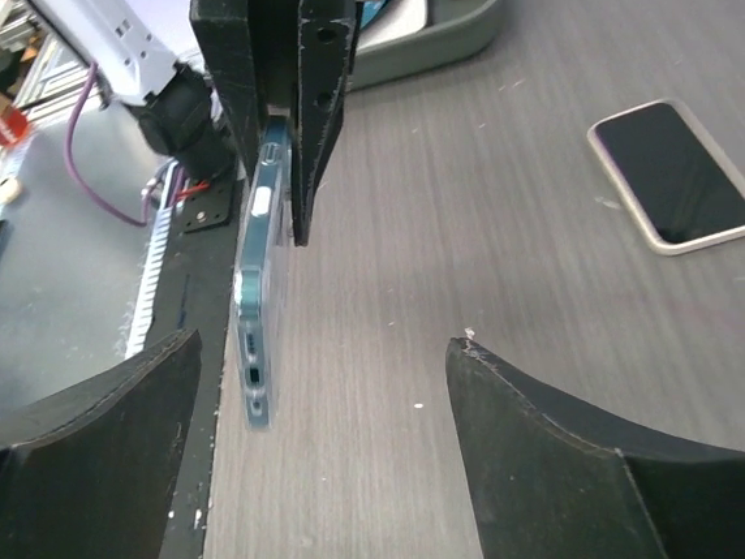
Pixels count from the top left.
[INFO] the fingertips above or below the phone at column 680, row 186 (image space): below
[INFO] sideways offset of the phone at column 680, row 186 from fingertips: right: 286 mm
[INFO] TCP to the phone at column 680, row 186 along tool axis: 246 mm
